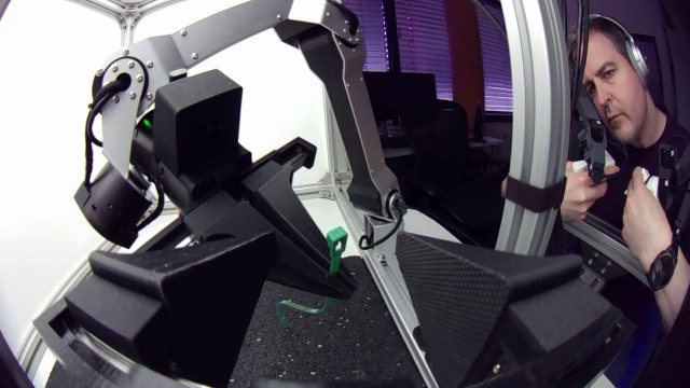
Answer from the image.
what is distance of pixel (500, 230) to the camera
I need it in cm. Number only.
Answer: 13.5
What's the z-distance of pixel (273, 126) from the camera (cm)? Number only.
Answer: 74.8
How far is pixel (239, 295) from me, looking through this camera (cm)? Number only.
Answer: 6.7
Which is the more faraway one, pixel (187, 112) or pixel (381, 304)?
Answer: pixel (381, 304)
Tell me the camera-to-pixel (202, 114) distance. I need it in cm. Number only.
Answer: 10.5
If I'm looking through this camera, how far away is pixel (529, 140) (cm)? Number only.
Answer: 10.7
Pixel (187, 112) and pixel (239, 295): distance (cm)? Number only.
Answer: 8.2
